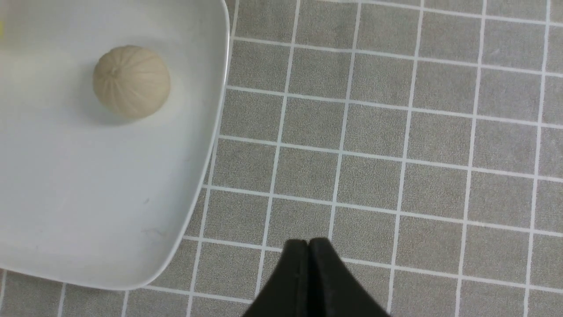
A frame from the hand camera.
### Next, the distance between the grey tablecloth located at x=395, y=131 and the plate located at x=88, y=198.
About 0.242 meters apart.

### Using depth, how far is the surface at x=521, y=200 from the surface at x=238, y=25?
0.258 meters or so.

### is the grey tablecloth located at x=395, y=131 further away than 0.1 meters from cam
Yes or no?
yes

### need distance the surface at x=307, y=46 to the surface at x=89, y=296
My estimate is 0.258 meters.

